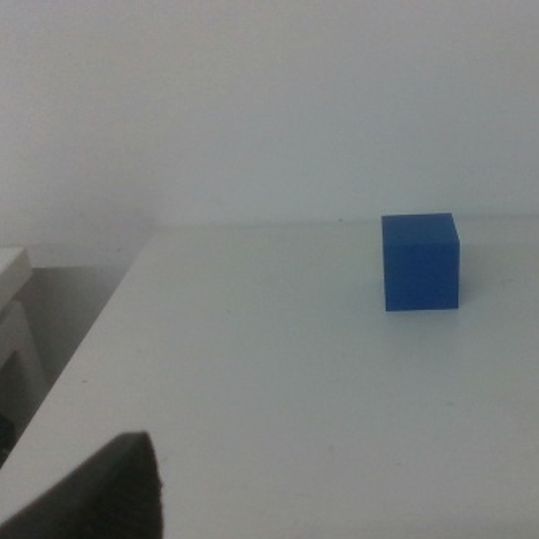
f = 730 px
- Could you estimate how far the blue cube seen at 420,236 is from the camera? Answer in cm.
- ~49.1 cm
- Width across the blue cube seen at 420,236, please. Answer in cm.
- ~4.9 cm
